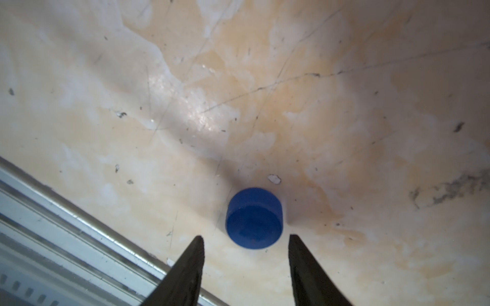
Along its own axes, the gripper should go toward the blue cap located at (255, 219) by 0.004 m right and 0.018 m up.
